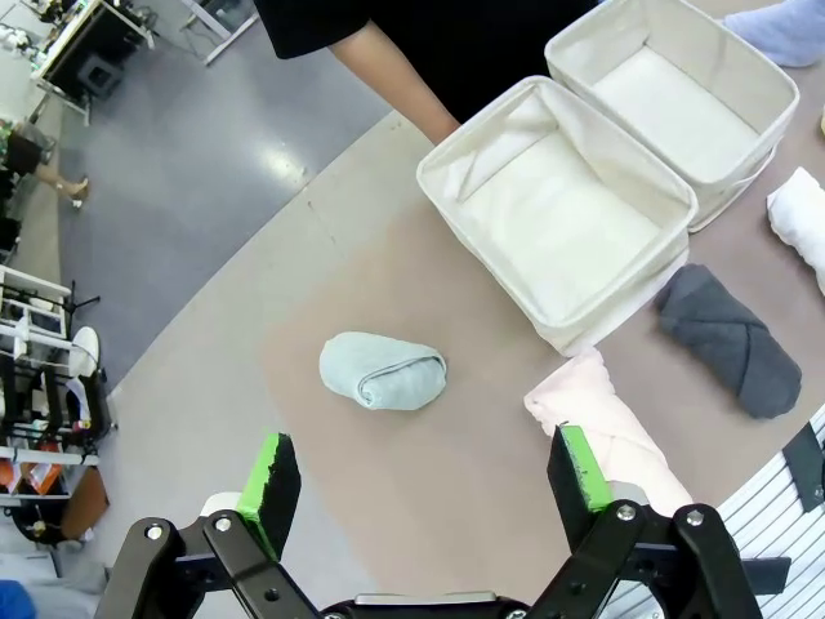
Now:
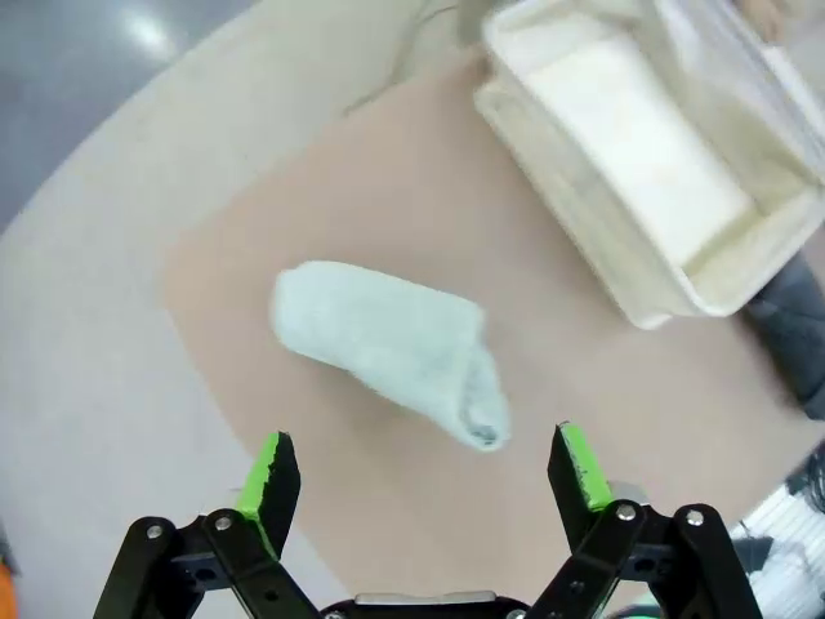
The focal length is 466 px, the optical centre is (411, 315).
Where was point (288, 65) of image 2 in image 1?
[384, 192]
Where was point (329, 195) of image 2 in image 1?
[357, 290]
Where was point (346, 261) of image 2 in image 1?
[367, 331]
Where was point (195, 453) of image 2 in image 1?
[317, 522]
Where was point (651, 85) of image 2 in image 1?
[572, 170]
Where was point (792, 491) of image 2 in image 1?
[809, 512]
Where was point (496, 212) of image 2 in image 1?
[459, 288]
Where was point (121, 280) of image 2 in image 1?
[259, 378]
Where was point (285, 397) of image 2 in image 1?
[332, 423]
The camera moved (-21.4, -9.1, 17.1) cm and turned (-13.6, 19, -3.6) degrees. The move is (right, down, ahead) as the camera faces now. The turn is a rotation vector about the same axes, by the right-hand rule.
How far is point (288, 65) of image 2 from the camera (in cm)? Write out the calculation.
Same point in image 1: (384, 192)
Lens distortion: too large to triangulate
Depth by eye ≈ 134.2 cm
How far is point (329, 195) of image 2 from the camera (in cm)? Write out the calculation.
Same point in image 1: (357, 290)
Lens distortion: small
With the camera's turn undone = (357, 290) rotated by (13.6, -19, 3.6) degrees = (186, 156)
Disparity in x = 186 - 329 = -143 px
Pixels from centre = 186 - 411 = -225 px
Depth = (focal length * move right - pixels from centre * move ahead) / disparity = (466 * (-21.4) - (-225) * 17.1) / (-143) = (-9972.4 - (-3847.5)) / (-143) = -6124.9 / (-143) = 42.8 cm
